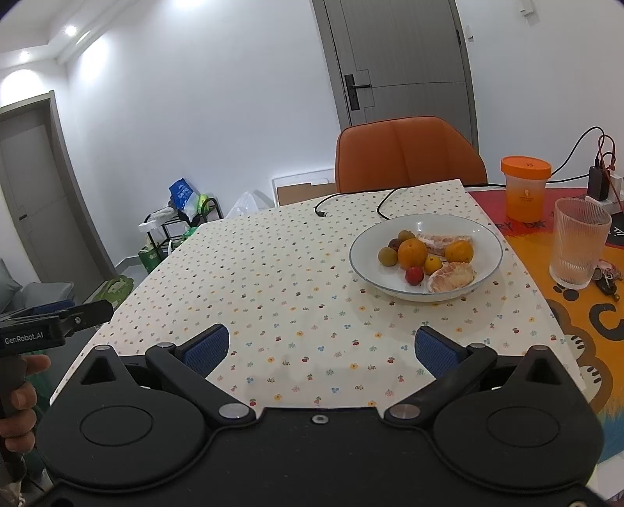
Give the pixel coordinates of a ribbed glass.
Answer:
(577,244)

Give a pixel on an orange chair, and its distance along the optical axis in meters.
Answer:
(410, 154), 0.809 meters

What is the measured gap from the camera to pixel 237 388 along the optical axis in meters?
0.272

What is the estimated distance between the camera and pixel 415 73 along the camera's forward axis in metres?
1.448

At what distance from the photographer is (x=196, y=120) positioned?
5.800ft

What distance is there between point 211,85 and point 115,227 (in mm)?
1688

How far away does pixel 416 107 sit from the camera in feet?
5.116

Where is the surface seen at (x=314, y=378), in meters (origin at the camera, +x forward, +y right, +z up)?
(0.270, -0.007, -0.119)

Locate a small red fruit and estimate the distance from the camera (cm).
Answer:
(414,275), 34.9 cm

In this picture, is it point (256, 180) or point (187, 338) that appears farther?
point (256, 180)

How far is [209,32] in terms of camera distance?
1420 mm

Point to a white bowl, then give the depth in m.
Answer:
(484, 230), 0.373 m

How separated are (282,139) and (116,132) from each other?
1.480 meters

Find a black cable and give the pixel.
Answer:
(321, 213)

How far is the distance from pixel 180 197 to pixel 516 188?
6.550 feet

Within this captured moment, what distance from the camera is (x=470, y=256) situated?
0.346 metres

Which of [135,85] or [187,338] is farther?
[135,85]

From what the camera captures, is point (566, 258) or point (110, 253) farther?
point (110, 253)

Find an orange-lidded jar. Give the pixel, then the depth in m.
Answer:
(525, 189), 0.410 m

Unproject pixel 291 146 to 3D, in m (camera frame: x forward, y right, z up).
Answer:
(1.814, -0.194, 0.731)

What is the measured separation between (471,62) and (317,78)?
972mm

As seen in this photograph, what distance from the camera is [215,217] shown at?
82.28 inches

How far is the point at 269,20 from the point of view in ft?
4.492
